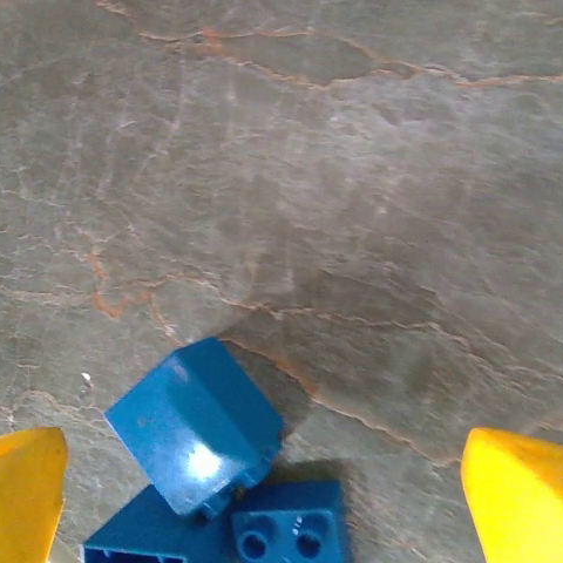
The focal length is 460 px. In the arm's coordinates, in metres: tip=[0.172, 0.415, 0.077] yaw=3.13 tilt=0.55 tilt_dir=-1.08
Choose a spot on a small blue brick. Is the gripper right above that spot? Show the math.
Small blue brick: at (146, 533)
Going straight down, the gripper lands at: (316, 388)
Error right in the image ≈ -0.042 m
Error up in the image ≈ -0.035 m
Image right, in the arm's axes = (cos(yaw), sin(yaw)) = (cos(3.13), sin(3.13)) = (-1.000, 0.012)
Image up, in the arm's axes = (-sin(yaw), cos(yaw)) = (-0.012, -1.000)
Move = error right · image right + error up · image up = -0.042 · (-1.000, 0.012) + (-0.035) · (-0.012, -1.000) = (0.042, 0.034) m
Target = tip + move = (0.172, 0.415) + (0.042, 0.034) = (0.214, 0.449) m
Distance to move = √(0.042² + 0.034²) = 0.054 m
Lined up (within 0.02 m)? 0.054 ≥ 0.02, so no
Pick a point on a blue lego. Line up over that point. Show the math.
Blue lego: at (197, 425)
Going straight down, the gripper lands at: (316, 388)
Error right in the image ≈ -0.027 m
Error up in the image ≈ -0.005 m
Image right, in the arm's axes = (cos(yaw), sin(yaw)) = (cos(3.13), sin(3.13)) = (-1.000, 0.012)
Image up, in the arm's axes = (-sin(yaw), cos(yaw)) = (-0.012, -1.000)
Move = error right · image right + error up · image up = -0.027 · (-1.000, 0.012) + (-0.005) · (-0.012, -1.000) = (0.027, 0.005) m
Target = tip + move = (0.172, 0.415) + (0.027, 0.005) = (0.199, 0.420) m
Distance to move = √(0.027² + 0.005²) = 0.027 m
Already lined up (within 0.02 m)? 0.027 ≥ 0.02, so no
